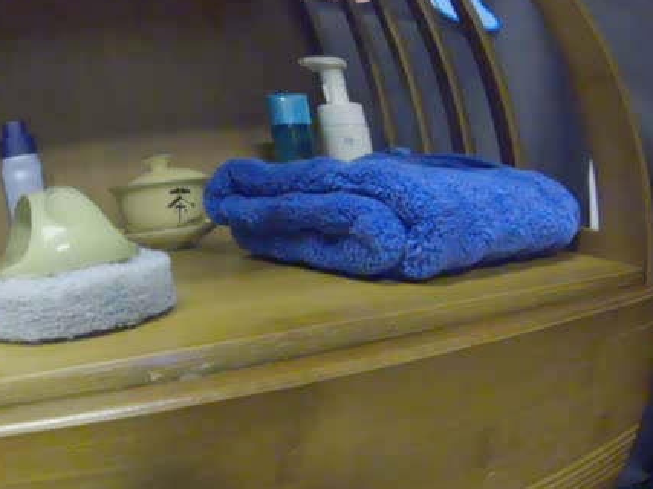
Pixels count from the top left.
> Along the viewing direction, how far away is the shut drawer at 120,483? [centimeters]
11.3
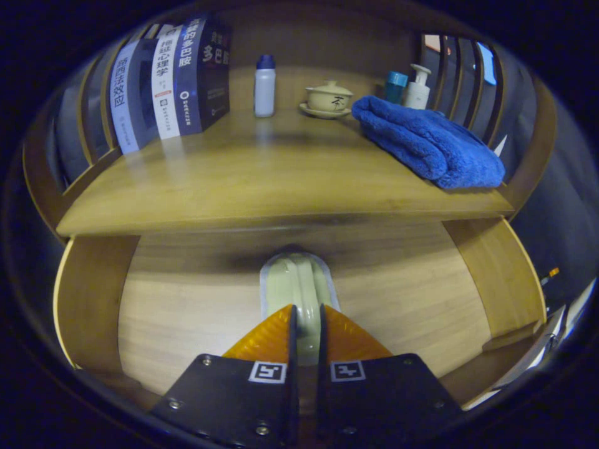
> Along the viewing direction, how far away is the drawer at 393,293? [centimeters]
20.3
